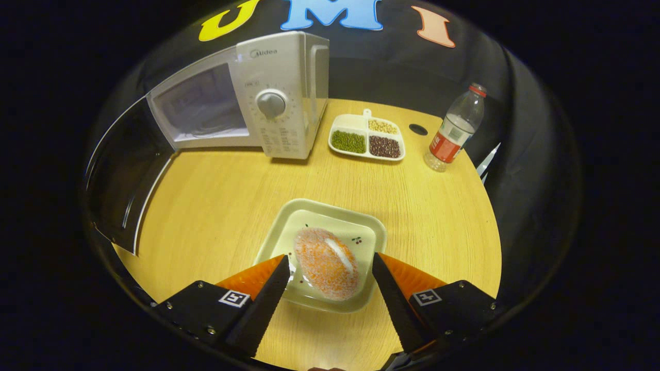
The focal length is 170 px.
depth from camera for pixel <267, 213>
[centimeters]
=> I'd estimate 23.9 cm.
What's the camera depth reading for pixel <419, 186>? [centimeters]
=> About 27.5 cm from the camera.
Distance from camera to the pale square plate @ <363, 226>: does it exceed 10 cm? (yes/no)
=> Yes.
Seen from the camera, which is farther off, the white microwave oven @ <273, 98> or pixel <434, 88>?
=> Probably pixel <434, 88>.
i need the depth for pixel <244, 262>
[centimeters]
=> 19.0 cm.
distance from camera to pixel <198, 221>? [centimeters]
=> It's roughly 21.6 cm from the lens.
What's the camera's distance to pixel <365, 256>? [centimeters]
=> 20.6 cm, roughly.
